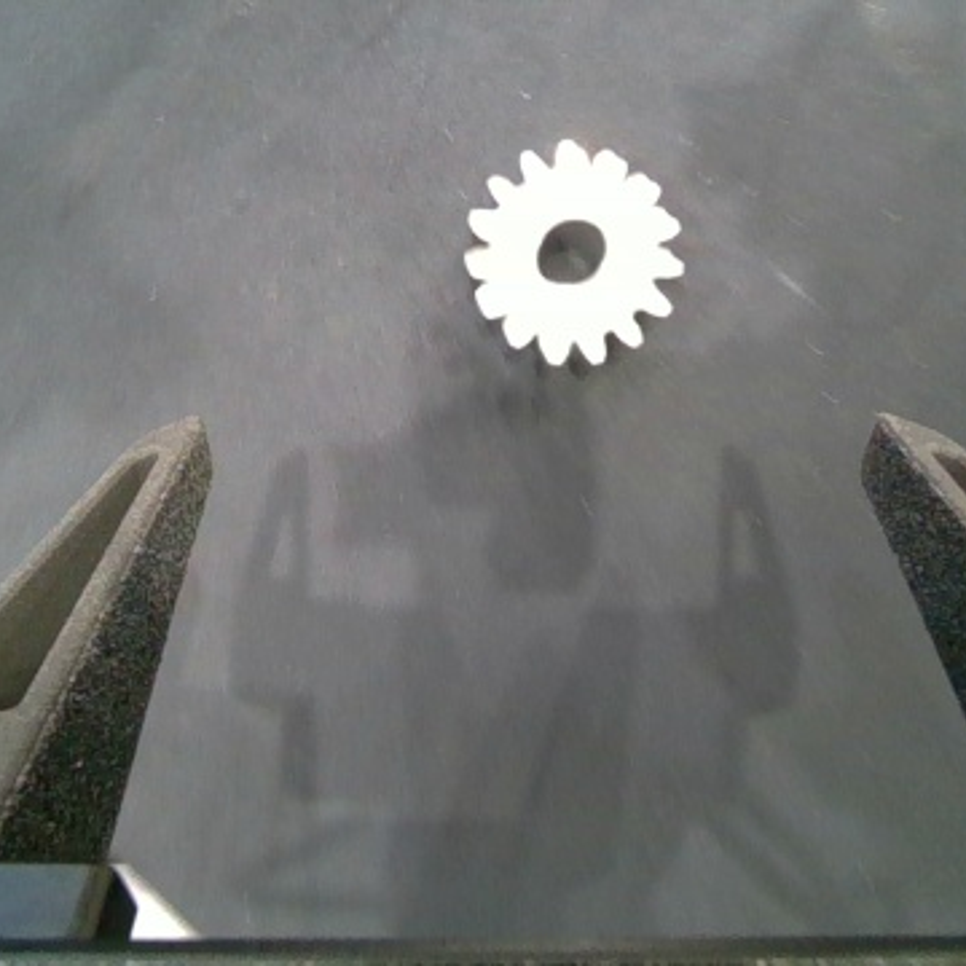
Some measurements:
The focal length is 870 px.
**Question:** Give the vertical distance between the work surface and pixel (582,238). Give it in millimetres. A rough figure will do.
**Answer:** Around 21 millimetres.

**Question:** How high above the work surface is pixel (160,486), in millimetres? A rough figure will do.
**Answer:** Around 98 millimetres.

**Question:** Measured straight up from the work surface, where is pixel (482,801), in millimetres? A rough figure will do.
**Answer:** Around 0 millimetres.

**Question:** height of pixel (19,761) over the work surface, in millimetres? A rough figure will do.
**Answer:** Around 133 millimetres.

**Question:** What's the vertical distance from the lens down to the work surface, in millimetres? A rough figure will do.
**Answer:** Around 200 millimetres.

